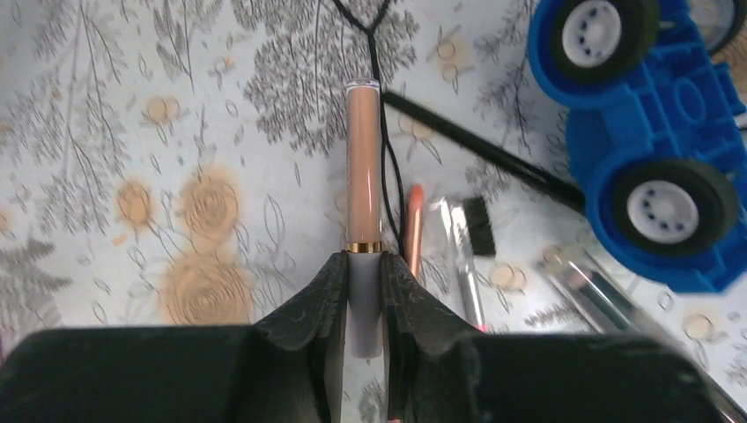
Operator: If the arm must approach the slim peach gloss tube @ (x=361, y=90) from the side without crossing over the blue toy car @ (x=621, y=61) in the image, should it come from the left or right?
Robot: left
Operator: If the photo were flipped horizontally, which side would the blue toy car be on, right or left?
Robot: left
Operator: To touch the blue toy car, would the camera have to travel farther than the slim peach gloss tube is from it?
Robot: no
